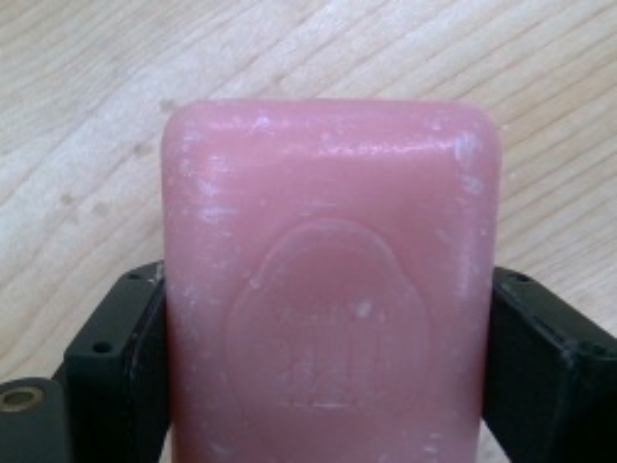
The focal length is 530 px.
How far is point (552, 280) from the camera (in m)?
0.14
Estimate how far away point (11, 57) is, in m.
0.12
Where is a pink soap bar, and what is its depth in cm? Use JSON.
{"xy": [329, 194], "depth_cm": 7.1}
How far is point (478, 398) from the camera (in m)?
0.08
